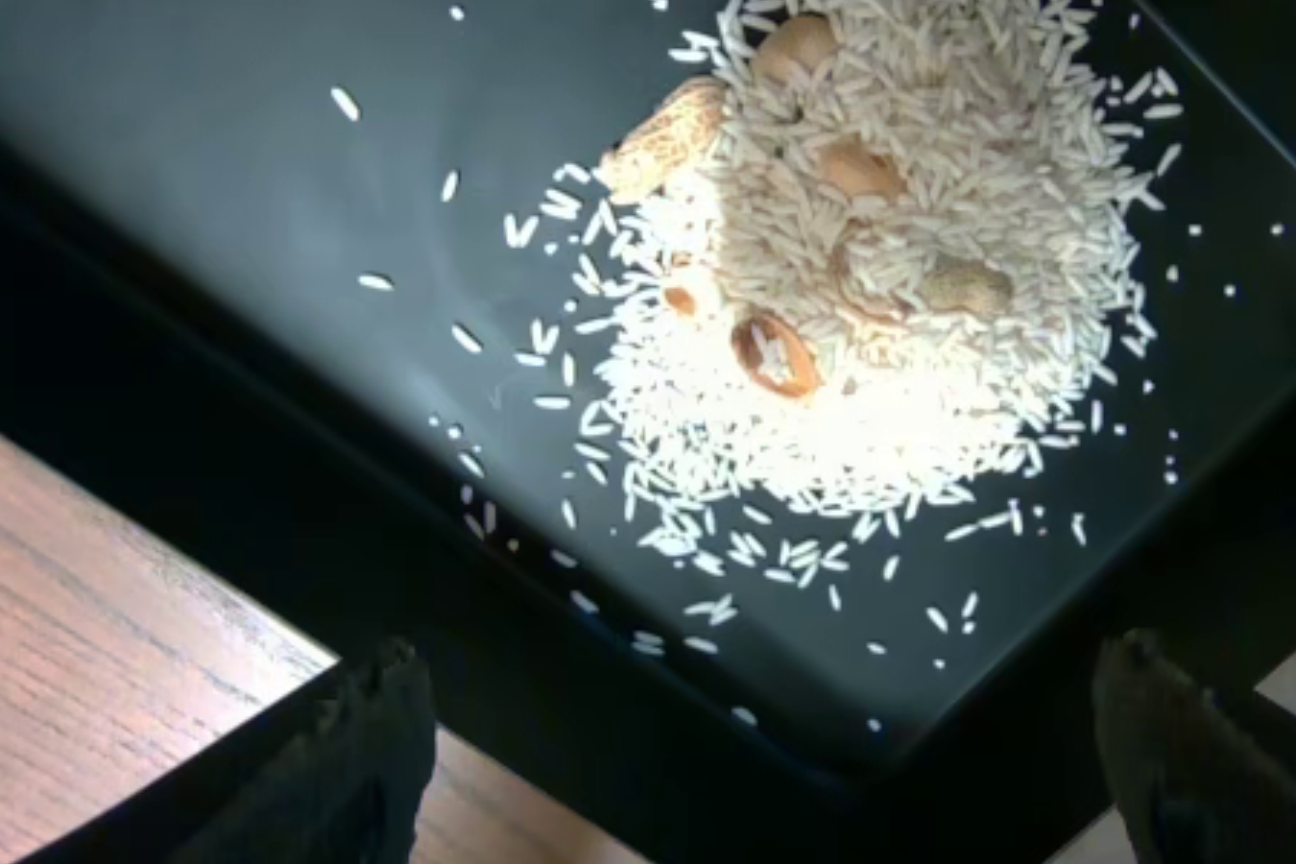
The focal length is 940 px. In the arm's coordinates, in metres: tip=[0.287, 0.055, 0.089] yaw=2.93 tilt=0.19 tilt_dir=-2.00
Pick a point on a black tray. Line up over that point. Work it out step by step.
Black tray: pixel (254, 442)
Going straight down, the gripper lands at: (735, 397)
Gap right in the picture ~ -0.092 m
Gap up in the picture ~ -0.008 m
Picture right, in the arm's axes = (cos(yaw), sin(yaw)) = (cos(2.93), sin(2.93)) = (-0.978, 0.210)
Picture up, in the arm's axes = (-sin(yaw), cos(yaw)) = (-0.210, -0.978)
Move = gap right * picture right + gap up * picture up = -0.092 * (-0.978, 0.210) + (-0.008) * (-0.210, -0.978) = (0.092, -0.011) m
Target = tip + move = (0.287, 0.055) + (0.092, -0.011) = (0.379, 0.044) m
Length of the move = sqrt(0.092**2 + (-0.011)**2) = 0.093 m
Lined up to begin with (within 0.02 m)? 0.093 >= 0.02, so no
